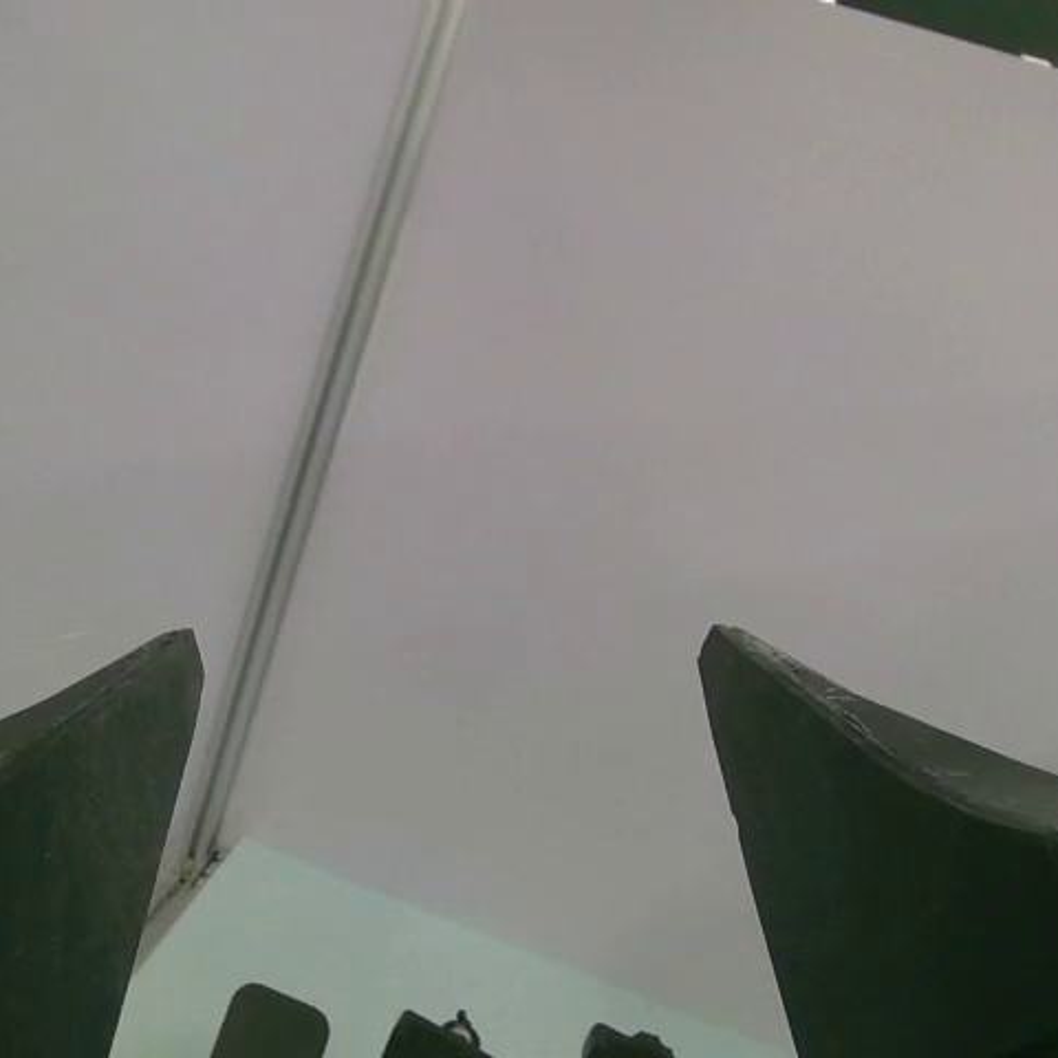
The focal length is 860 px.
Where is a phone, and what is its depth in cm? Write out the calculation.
Location: (267, 1023)
Edge pixels: (225, 1020), (325, 1020)
Size in pixels = 325 - 225 = 100 px
Physical size: about 6.3 cm
Distance = focal length * physical size / size in pixels = 860 * 6.3 / 100 = 54.2 cm
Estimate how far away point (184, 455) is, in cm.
59.8
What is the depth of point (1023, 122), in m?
0.708
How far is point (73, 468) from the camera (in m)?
0.473
